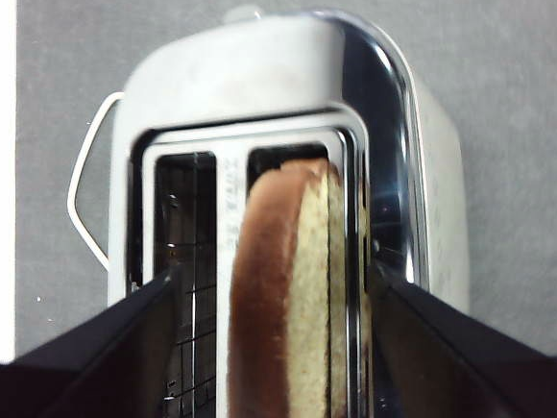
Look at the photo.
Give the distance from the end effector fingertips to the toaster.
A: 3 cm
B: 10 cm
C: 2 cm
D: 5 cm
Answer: B
